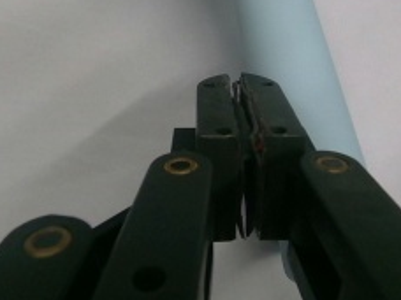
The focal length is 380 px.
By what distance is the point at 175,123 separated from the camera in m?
0.125

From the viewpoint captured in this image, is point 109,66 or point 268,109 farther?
point 109,66

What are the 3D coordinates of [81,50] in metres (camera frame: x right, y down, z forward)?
(-0.038, -0.032, 0.123)

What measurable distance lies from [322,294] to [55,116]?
0.309ft

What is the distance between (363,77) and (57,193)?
10.9 cm

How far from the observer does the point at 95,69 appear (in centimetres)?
12.3

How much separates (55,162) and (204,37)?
0.206ft

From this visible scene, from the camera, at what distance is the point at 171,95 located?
12.5cm

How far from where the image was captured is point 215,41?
126 mm

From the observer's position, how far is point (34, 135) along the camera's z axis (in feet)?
0.399

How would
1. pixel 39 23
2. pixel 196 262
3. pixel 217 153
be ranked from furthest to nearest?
1. pixel 39 23
2. pixel 217 153
3. pixel 196 262

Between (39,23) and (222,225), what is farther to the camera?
(39,23)

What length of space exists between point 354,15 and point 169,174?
99 mm

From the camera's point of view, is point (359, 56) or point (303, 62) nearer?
point (303, 62)

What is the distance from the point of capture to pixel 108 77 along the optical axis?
12.3 cm

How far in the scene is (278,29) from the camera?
0.308 ft

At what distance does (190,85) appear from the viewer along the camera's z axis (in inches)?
4.93

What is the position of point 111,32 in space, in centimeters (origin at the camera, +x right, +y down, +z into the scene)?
(-2.9, -3.8, 12.4)

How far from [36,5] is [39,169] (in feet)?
0.172

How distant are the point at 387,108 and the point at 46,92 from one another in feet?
0.376

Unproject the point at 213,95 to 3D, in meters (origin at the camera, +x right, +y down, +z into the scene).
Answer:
(0.003, -0.014, 0.095)

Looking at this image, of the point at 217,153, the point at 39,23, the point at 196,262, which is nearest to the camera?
the point at 196,262

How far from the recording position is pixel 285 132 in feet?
0.257
